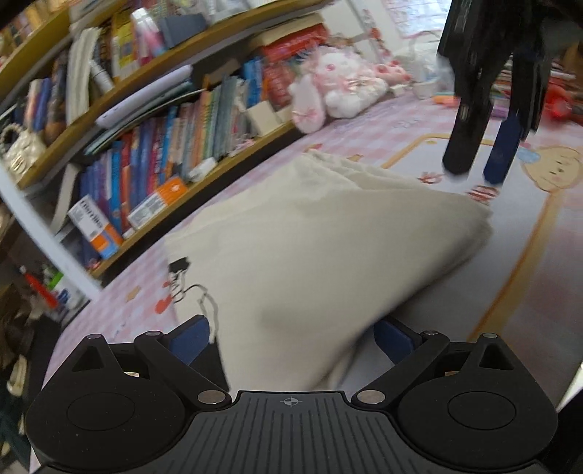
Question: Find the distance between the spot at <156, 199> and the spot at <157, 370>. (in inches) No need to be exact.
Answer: Approximately 22 in.

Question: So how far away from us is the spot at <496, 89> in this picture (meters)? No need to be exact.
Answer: Approximately 0.32 m.

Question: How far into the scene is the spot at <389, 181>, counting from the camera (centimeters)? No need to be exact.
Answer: Approximately 24 cm.

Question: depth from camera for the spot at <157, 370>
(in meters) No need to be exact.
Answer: Approximately 0.07 m.

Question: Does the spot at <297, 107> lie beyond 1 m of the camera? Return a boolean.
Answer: False

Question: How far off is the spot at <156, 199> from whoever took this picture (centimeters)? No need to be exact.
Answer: Approximately 53 cm.

